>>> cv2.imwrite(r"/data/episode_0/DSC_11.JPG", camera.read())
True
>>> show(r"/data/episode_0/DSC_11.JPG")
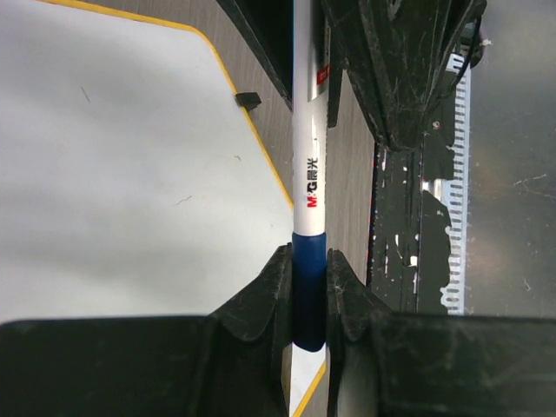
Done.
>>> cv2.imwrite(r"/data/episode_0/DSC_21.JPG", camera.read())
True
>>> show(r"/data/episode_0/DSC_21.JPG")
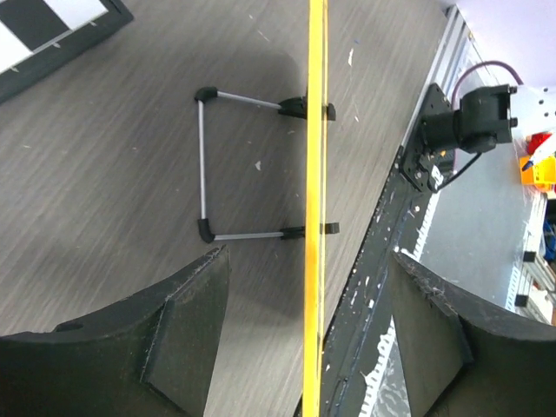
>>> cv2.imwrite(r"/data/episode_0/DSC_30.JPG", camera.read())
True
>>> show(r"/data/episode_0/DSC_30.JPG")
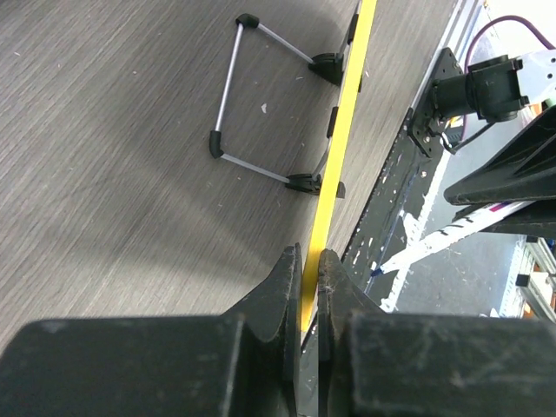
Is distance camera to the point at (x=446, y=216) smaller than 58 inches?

yes

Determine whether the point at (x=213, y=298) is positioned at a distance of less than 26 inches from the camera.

yes

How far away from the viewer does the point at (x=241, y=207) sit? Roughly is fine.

15 inches

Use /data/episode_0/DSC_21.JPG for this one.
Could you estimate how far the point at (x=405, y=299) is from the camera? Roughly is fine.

4 inches

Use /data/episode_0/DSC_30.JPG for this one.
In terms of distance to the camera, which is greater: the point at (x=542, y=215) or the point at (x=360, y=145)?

the point at (x=360, y=145)

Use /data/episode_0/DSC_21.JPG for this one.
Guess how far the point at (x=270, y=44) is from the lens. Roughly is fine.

18 inches

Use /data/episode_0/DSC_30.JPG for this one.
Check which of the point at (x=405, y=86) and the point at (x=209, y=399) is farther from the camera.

the point at (x=405, y=86)

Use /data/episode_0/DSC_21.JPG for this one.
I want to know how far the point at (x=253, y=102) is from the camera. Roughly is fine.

17 inches

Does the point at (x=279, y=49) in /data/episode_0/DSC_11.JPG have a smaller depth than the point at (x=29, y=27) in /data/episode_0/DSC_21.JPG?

yes

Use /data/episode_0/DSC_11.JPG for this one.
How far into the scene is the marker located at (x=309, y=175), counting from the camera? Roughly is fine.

4 inches

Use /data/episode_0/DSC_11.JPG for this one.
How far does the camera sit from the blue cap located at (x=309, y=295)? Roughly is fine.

5 inches

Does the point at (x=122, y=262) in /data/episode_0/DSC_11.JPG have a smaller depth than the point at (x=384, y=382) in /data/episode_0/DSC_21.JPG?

yes

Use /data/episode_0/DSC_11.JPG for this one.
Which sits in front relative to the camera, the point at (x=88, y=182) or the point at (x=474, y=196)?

the point at (x=88, y=182)

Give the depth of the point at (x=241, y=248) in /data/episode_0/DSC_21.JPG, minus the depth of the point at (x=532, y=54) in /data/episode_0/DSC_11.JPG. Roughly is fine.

-4 inches

